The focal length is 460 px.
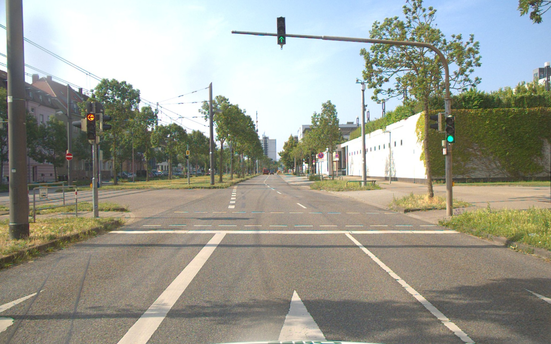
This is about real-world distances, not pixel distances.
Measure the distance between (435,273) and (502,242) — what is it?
3.66m

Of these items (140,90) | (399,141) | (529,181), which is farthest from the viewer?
(140,90)

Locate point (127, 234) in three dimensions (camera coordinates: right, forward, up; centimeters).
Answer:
(-369, 1123, -150)

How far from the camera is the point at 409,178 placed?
43255 millimetres

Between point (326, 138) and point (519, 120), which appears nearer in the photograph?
point (519, 120)

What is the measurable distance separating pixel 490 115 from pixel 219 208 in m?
28.3

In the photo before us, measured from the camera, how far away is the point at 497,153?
3819 cm

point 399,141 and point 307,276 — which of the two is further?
point 399,141

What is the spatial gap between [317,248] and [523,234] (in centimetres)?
423

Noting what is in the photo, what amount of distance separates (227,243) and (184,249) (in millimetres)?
1064

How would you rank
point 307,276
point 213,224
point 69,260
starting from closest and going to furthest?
point 307,276
point 69,260
point 213,224

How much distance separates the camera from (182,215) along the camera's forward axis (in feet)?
52.1

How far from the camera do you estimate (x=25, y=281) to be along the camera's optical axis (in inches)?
254

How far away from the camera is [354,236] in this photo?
1098 cm

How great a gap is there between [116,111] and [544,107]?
39.5m

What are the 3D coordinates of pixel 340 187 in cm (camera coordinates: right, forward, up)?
(445, 3420, -130)

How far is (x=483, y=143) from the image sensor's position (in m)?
38.3

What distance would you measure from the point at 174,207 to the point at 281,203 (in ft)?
17.8

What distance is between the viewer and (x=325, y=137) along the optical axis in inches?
1878

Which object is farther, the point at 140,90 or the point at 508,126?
the point at 140,90

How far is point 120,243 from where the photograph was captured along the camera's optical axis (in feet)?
32.1

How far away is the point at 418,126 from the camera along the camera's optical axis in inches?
1583

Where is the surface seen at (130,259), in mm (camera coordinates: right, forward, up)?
(-2550, 7920, -1479)
